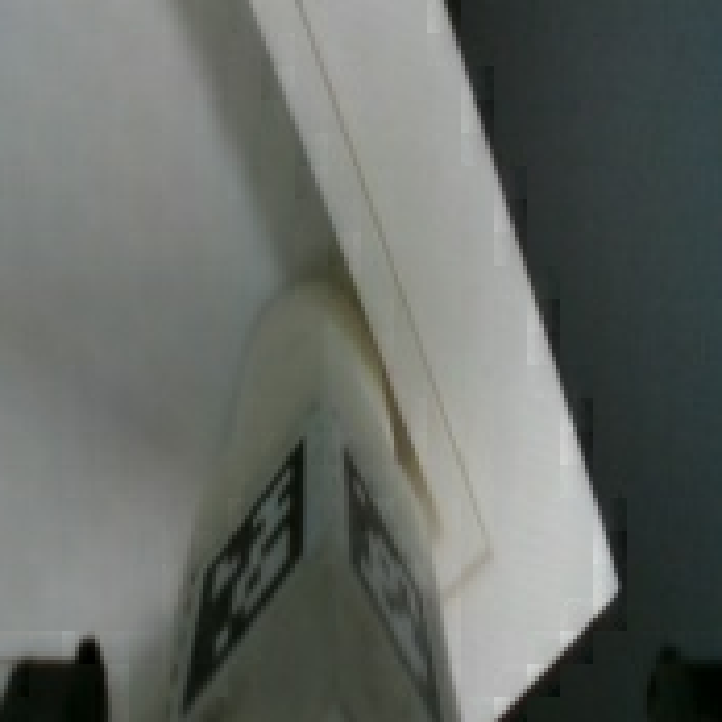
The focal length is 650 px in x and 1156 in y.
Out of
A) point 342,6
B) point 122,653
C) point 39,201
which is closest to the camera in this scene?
point 342,6

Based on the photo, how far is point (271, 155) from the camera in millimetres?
143

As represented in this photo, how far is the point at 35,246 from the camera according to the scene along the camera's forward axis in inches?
5.59

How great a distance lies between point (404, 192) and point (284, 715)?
6.8cm

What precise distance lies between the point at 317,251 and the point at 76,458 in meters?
0.06

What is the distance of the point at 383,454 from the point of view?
118mm

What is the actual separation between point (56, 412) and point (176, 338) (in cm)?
3.0

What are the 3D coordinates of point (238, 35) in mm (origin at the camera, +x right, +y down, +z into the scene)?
(-26, -39, 138)

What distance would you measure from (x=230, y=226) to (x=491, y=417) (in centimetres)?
6.2

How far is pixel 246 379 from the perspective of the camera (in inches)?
5.51

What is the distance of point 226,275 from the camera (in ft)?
0.48

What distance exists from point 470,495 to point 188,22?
0.264 feet

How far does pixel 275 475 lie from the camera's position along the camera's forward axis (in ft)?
0.33

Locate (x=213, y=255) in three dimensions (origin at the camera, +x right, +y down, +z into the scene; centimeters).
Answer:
(-3.3, -1.3, 14.6)

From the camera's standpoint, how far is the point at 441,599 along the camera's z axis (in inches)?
5.37

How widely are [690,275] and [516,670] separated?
6.8 centimetres

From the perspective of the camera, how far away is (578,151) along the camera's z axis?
0.15 meters

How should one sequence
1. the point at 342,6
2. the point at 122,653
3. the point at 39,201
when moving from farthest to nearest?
the point at 122,653, the point at 39,201, the point at 342,6

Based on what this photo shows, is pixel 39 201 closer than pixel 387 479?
No

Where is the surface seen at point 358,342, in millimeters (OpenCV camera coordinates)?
(0, -2, 134)

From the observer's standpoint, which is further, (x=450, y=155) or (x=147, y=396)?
(x=147, y=396)

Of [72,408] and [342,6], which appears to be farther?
[72,408]

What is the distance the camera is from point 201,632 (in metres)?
0.09
